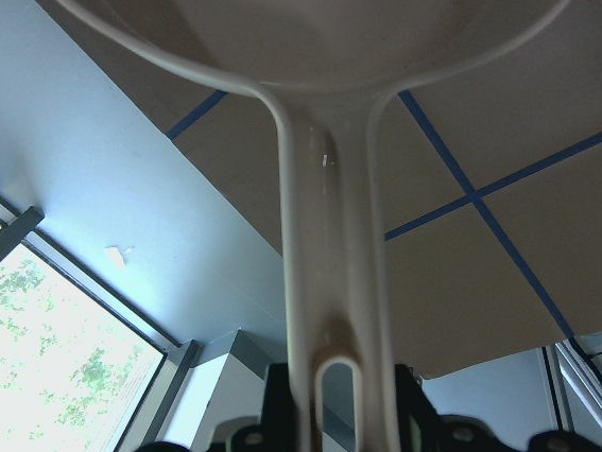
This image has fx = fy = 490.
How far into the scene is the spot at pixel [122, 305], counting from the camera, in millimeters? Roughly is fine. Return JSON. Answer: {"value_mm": 1982}
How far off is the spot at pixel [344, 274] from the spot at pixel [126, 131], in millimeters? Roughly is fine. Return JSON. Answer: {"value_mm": 1467}
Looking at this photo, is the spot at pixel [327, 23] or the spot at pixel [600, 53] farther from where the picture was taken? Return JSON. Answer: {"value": "spot at pixel [600, 53]"}
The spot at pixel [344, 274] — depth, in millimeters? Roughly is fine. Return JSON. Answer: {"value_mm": 136}
